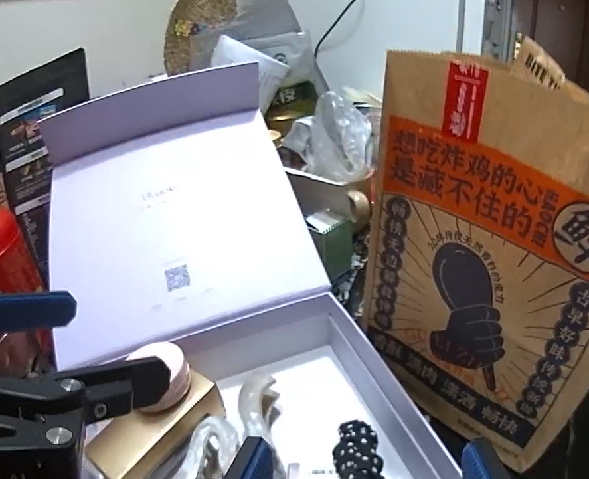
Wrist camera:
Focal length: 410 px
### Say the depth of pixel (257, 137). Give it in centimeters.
About 39.4 cm.

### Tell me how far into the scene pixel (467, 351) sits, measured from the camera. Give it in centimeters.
About 21.8 cm.

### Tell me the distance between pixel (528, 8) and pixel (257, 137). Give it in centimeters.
About 359.7 cm.

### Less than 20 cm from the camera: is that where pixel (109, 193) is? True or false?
False.

